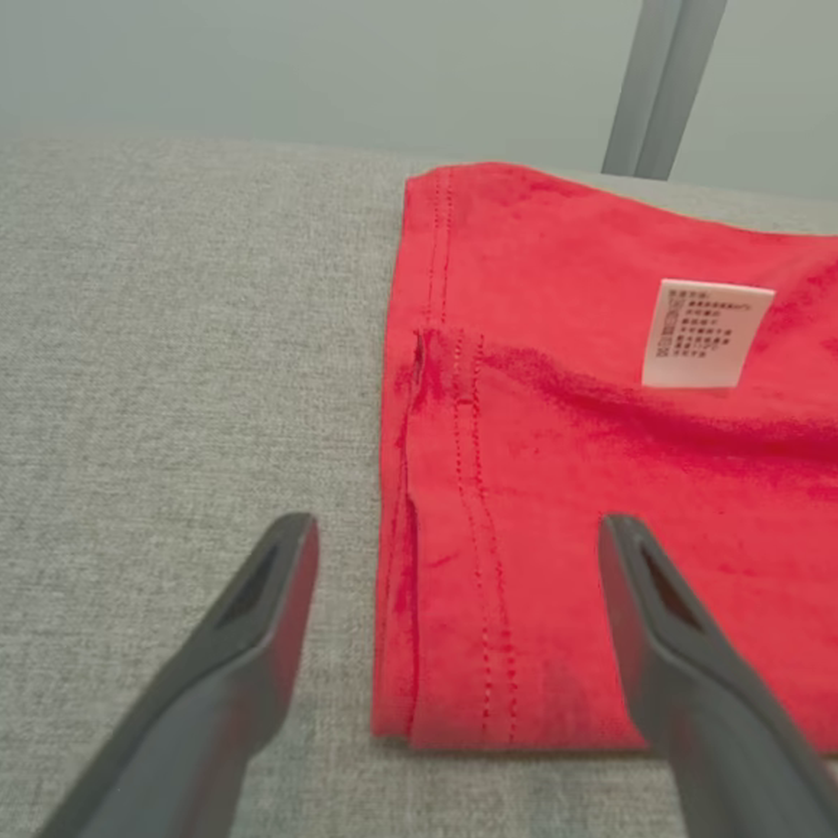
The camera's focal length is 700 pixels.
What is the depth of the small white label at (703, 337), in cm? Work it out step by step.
Actual size ~ 2.6 cm
Opposite edges: (650, 329), (750, 344)
Apparent size = sqrt((750 - 650)**2 + (344 - 329)**2) = 101 px
Distance from the camera = focal length * actual size / apparent size = 700 * 2.6 / 101 = 18.0 cm
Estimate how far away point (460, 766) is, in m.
0.127
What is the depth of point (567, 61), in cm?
57.8
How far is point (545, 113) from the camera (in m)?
0.607
